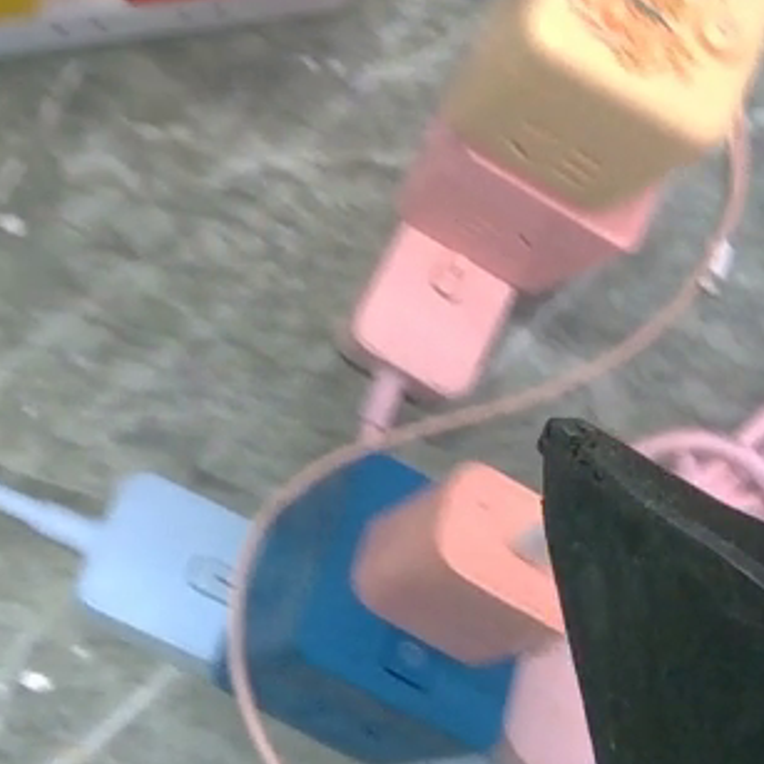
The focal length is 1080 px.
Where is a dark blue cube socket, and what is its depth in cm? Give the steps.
Location: (367, 690)
Opposite edges: (301, 500), (420, 760)
Apparent size = √((420 − 301)² + (760 − 500)²) = 286 px
Physical size ≈ 7.5 cm
Distance from the camera = focal length × physical size / apparent size = 1080 × 7.5 / 286 = 28.3 cm
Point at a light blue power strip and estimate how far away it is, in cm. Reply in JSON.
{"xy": [155, 586], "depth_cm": 30.9}
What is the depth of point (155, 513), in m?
0.32
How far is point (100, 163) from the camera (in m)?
0.36
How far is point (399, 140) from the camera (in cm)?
39.3
